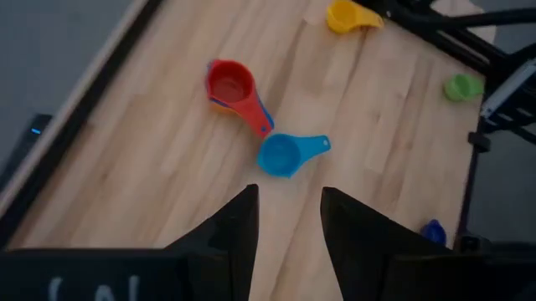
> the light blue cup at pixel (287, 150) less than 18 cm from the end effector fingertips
No.
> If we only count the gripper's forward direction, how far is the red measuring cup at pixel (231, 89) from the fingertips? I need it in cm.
Around 39.1 cm.
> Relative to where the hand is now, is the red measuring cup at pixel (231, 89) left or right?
Left.
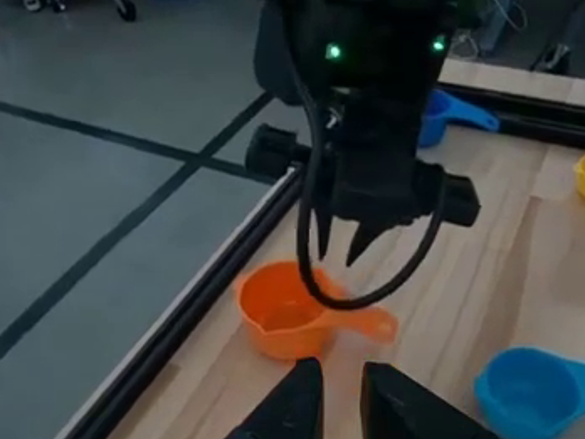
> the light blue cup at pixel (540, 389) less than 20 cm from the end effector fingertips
No.
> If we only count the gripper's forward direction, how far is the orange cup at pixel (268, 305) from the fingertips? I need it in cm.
Around 37.9 cm.
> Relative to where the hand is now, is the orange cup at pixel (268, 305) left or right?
Left.
